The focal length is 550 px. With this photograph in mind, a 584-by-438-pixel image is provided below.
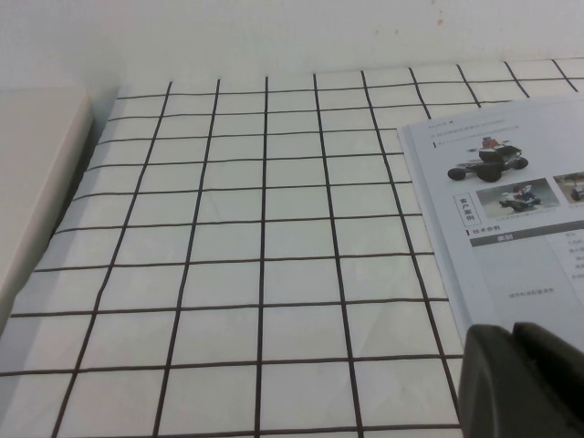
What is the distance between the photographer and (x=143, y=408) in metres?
0.28

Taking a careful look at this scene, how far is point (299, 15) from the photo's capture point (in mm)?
523

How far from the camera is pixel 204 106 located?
52.1 centimetres

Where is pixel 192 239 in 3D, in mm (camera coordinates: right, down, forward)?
(-66, 5, 378)

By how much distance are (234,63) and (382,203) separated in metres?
0.24

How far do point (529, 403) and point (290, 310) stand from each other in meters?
0.25

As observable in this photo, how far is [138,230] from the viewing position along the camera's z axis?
38.8cm

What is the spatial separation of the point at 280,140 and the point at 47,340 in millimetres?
247

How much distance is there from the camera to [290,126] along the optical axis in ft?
1.60

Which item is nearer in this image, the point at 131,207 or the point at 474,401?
the point at 474,401

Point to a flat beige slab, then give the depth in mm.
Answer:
[37, 173], 445 mm

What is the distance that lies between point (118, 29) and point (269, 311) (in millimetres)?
342

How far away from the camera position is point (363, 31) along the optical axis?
21.14 inches

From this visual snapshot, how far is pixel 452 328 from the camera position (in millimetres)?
312

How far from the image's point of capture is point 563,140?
41.1 cm

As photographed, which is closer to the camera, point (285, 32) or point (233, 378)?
point (233, 378)

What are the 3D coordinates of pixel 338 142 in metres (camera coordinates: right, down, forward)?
(0.042, -0.075, 0.465)

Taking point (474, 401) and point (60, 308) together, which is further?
point (60, 308)
